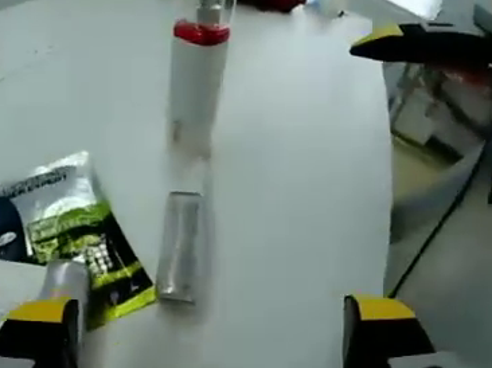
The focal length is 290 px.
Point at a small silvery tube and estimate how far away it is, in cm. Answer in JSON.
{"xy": [178, 274], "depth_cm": 16.8}
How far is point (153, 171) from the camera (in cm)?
26.4
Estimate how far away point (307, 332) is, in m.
0.173
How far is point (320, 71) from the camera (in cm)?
50.5
